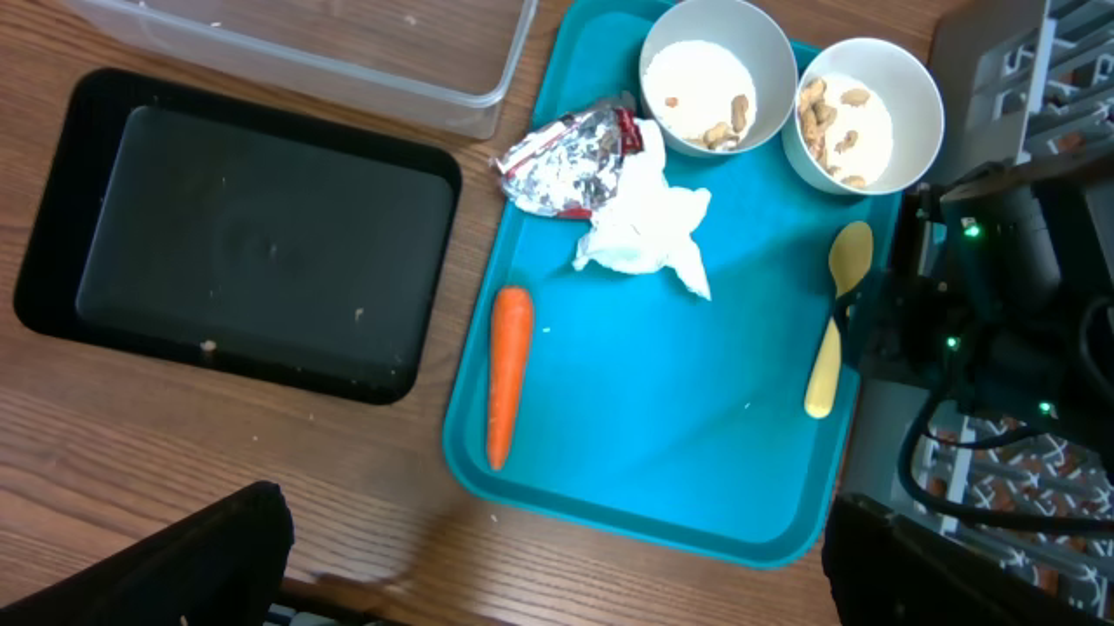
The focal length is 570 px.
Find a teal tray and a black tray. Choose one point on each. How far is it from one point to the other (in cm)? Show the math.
Teal tray: at (671, 452), depth ≈ 44.1 cm
Black tray: at (237, 244), depth ≈ 41.9 cm
Difference in the image plane ≈ 36.4 cm
Depth difference = 44.1 - 41.9 = 2.2 cm
Distance = √(difference in the image plane² + depth difference²) = √(36.4² + 2.2²) = 36.5 cm
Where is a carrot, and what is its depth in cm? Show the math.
Position in the image: (512, 313)
Edges: (508, 456), (513, 288)
Span in pixels = √((513 - 508)² + (456 - 288)²) = 168 px
Actual span ≈ 12.6 cm
Distance from the camera = focal length · actual span / span in pixels = 570 · 12.6 / 168 = 42.8 cm
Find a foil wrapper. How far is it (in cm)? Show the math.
Position in the image: (559, 167)
Edges: (512, 199), (639, 135)
Span in pixels = √((639 - 512)² + (199 - 135)²) = 142 px
Actual span ≈ 10.4 cm
Distance from the camera = focal length · actual span / span in pixels = 570 · 10.4 / 142 = 41.7 cm
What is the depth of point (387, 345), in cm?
42.6
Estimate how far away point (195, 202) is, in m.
0.417
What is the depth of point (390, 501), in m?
0.423
